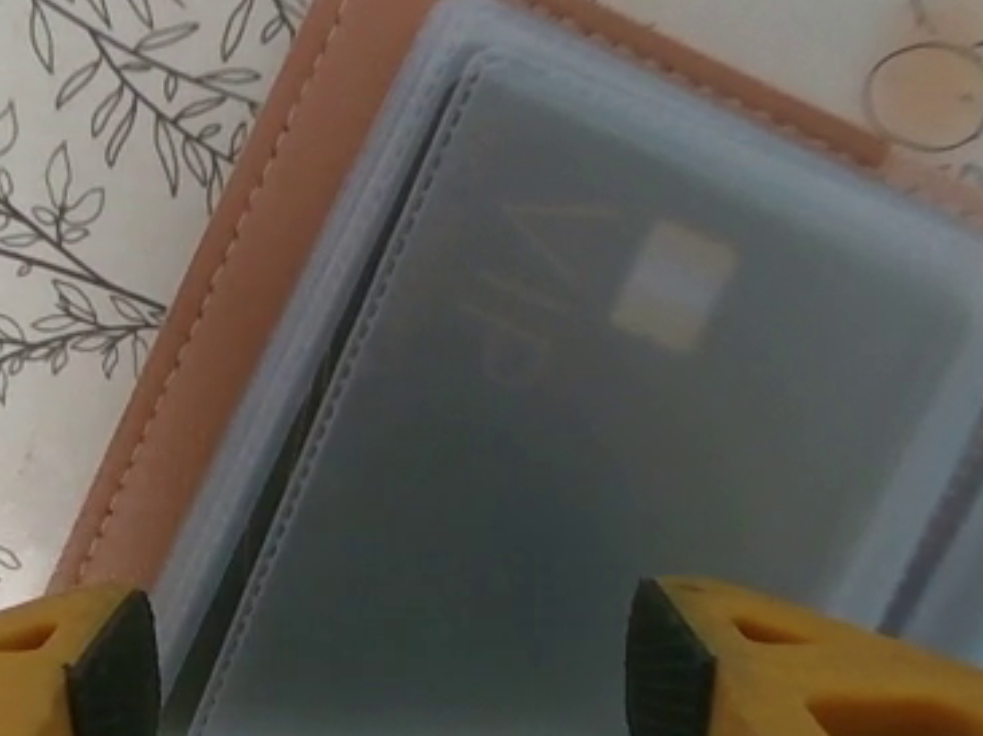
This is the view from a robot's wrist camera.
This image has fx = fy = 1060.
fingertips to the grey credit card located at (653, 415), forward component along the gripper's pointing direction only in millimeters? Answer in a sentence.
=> It's 23 mm.
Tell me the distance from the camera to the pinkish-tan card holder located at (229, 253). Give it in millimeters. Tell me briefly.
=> Close to 113 mm.
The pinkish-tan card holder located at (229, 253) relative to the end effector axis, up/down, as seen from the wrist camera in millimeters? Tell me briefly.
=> A correction of 22 mm up.
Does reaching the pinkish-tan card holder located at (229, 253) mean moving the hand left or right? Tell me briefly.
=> Looks like left.
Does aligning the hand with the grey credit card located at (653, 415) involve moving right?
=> Yes
